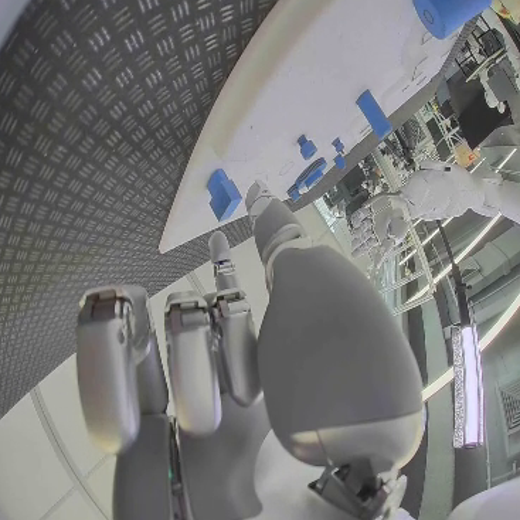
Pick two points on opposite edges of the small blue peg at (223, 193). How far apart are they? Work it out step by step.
Physical span ≈ 2.1 cm
Opposite edges: (210, 199), (237, 188)
Span in pixels = √((237 − 210)² + (199 − 188)²) = 29 px
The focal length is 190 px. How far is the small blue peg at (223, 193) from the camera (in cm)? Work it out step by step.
Depth = focal length × physical span ÷ span in pixels = 190 × 2.1 ÷ 29 = 13.8 cm
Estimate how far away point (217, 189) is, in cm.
13.0
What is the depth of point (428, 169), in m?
0.317
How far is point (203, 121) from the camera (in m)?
0.092
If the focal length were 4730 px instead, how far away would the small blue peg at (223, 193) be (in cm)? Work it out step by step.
Depth = focal length × physical span ÷ span in pixels = 4730 × 2.1 ÷ 29 = 342.5 cm
